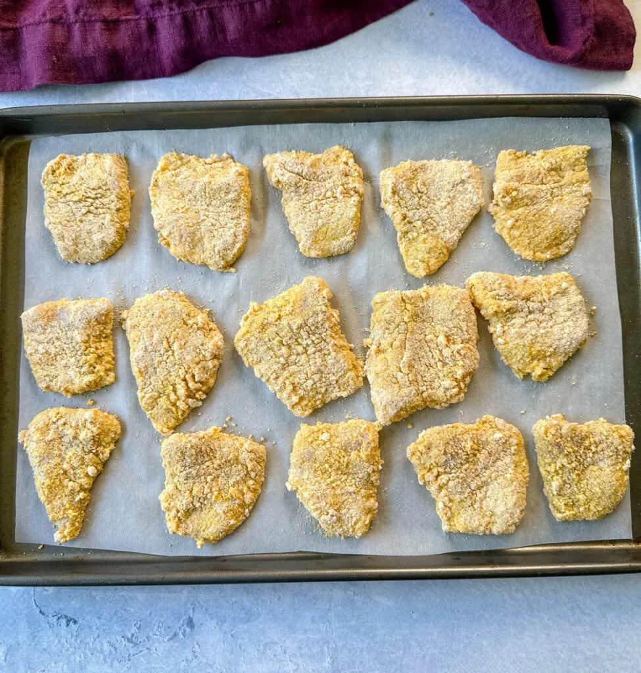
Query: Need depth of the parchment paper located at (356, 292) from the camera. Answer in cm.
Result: 62.1 cm
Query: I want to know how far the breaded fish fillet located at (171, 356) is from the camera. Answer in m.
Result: 0.611 m
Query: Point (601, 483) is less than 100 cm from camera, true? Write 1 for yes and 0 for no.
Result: 1
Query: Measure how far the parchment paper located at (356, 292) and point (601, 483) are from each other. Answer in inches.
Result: 8.0 in
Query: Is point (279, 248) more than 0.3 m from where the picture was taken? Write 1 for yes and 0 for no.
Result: 1
